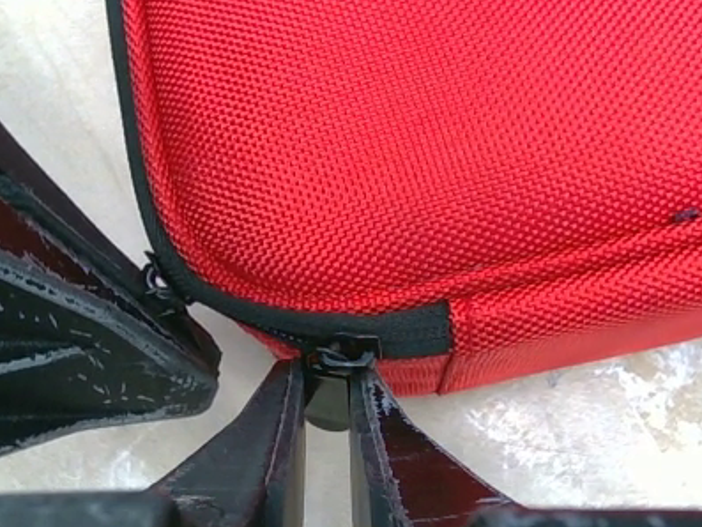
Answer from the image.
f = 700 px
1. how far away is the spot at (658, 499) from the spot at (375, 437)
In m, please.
approximately 0.138 m
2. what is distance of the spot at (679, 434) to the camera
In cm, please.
approximately 20.2 cm
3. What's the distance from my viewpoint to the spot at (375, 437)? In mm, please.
approximately 98 mm
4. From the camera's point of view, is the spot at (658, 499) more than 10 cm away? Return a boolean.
true
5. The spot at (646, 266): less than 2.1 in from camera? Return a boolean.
false
